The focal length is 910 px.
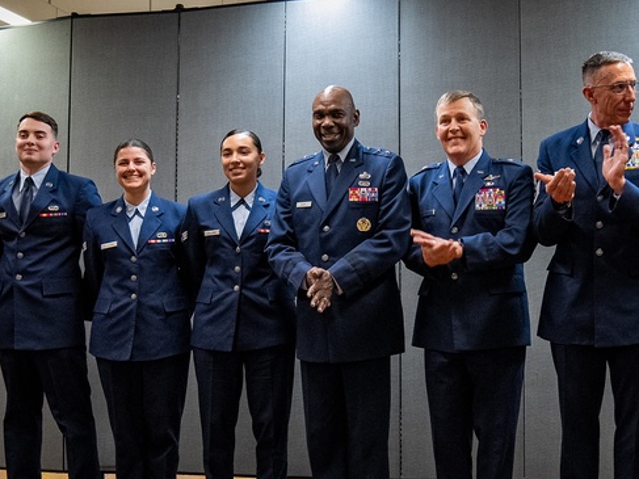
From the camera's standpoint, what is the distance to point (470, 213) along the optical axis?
3.39m

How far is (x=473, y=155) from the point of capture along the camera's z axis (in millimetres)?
3477

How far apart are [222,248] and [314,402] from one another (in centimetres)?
76

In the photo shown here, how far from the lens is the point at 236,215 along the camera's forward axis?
387cm

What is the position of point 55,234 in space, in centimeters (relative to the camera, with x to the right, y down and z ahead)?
(-113, -1, 416)

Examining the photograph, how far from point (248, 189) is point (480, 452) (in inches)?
57.7

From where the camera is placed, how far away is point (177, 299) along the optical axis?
396 centimetres

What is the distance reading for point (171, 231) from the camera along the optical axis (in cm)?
403

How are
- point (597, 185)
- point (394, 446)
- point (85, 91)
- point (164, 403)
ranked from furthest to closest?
point (85, 91)
point (394, 446)
point (164, 403)
point (597, 185)

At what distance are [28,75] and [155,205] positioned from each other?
224cm

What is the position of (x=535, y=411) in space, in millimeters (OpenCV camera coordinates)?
(1139, 905, 4664)

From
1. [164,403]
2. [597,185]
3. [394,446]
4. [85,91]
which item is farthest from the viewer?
[85,91]

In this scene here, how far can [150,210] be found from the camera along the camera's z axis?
159 inches

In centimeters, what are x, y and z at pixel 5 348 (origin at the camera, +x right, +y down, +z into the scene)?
(-134, 48, 412)

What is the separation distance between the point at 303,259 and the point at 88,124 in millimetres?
2672

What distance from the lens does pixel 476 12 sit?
16.4ft

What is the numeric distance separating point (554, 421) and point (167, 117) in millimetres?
2839

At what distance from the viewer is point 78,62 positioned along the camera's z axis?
5.77m

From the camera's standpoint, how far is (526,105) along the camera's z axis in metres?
4.88

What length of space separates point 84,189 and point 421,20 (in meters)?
2.05

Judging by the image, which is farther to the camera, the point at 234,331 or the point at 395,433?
the point at 395,433

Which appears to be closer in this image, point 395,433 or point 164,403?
point 164,403
